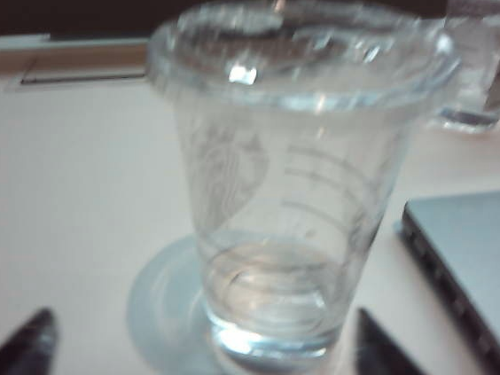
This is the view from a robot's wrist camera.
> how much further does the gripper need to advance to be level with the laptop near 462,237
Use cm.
12.0
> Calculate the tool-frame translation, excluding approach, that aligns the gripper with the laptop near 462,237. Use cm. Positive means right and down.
13.5, 7.1
